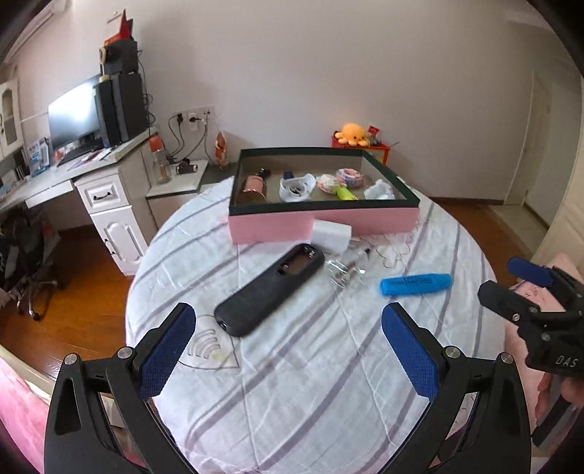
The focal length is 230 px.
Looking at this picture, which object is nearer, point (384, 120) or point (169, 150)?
point (169, 150)

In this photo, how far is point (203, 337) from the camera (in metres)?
0.190

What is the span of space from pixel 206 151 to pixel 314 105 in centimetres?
72.2

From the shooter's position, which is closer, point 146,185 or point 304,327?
point 304,327

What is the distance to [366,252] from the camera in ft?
0.962

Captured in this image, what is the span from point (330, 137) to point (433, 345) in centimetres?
146.4

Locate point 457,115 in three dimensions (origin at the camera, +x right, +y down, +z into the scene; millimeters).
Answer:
(1378, -1012, 1289)

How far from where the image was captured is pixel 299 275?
24.8cm

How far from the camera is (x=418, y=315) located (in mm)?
213

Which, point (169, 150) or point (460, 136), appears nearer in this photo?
point (169, 150)

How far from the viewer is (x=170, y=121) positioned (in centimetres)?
107.7

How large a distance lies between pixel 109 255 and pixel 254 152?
1.443 m

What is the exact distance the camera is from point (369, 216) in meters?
0.301

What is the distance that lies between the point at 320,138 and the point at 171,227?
1.245 m

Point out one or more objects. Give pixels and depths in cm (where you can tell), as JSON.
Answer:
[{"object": "blue highlighter", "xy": [415, 284], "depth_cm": 23.5}, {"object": "white block", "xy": [330, 235], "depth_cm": 27.5}, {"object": "white desk", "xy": [109, 189], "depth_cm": 74.5}, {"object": "white striped cloth", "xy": [292, 401], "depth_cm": 14.9}, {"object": "black remote-like case", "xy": [270, 292], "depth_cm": 23.0}, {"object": "clear glass bottle", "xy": [347, 268]}]

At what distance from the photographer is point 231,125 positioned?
1.192 meters

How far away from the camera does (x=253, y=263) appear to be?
10.70 inches

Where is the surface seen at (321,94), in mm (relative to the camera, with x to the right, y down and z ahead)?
(182, -856, 1154)
